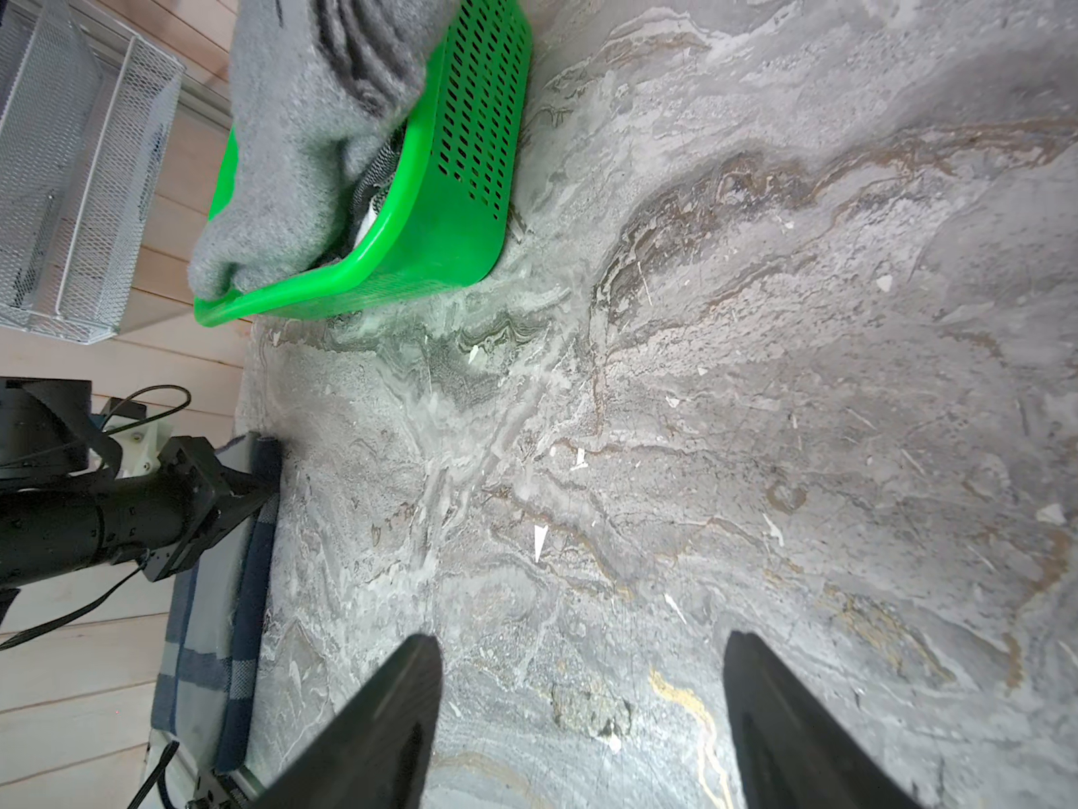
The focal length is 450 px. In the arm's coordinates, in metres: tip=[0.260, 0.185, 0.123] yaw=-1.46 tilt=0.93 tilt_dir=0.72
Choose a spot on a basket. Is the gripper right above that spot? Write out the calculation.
Basket: pixel (455, 176)
Where the gripper would land: (767, 599)
Gap right in the image ≈ -0.142 m
Gap up in the image ≈ 0.212 m
Image right, in the arm's axes = (cos(yaw), sin(yaw)) = (cos(-1.46), sin(-1.46)) = (0.111, -0.994)
Image up, in the arm's axes = (-sin(yaw), cos(yaw)) = (0.994, 0.111)
Move = gap right · image right + gap up · image up = -0.142 · (0.111, -0.994) + 0.212 · (0.994, 0.111) = (0.195, 0.165) m
Target = tip + move = (0.260, 0.185) + (0.195, 0.165) = (0.455, 0.350) m
Distance to move = √(0.195² + 0.165²) = 0.255 m
Lined up (within 0.02 m)? 0.255 ≥ 0.02, so no
